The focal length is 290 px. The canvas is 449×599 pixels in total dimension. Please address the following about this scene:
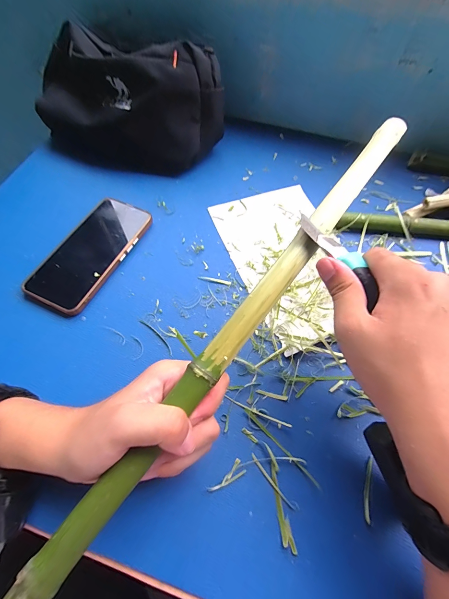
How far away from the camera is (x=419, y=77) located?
0.403 metres

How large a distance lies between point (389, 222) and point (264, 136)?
253mm

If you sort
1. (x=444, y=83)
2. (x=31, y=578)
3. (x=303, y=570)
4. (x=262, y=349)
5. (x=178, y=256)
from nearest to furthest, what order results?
1. (x=31, y=578)
2. (x=303, y=570)
3. (x=262, y=349)
4. (x=178, y=256)
5. (x=444, y=83)

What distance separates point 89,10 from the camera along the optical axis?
1.500ft

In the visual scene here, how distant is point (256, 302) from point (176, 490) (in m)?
0.166

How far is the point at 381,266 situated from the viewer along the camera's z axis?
0.681ft

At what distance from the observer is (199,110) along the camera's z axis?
39.3 cm

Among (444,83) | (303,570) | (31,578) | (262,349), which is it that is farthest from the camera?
(444,83)

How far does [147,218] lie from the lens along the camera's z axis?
376 mm

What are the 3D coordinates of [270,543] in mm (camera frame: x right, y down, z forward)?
(36, 189, 227)

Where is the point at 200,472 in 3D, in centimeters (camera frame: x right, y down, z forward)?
(-2.0, 14.5, 24.7)

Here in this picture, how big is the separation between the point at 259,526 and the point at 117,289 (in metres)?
0.264

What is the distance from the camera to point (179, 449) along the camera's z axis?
18.6 centimetres

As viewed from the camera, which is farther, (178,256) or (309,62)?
(309,62)

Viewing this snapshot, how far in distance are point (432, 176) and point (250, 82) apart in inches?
12.41

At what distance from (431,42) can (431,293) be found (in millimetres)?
395

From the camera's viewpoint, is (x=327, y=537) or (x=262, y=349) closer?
(x=327, y=537)

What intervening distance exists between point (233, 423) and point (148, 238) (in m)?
0.244

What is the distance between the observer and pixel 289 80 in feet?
1.476

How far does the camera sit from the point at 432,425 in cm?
16.6

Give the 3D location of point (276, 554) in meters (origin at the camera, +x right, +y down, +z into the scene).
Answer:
(0.040, 0.195, 0.225)

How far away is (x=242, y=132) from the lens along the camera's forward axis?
48.6 centimetres

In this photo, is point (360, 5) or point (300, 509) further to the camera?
point (360, 5)
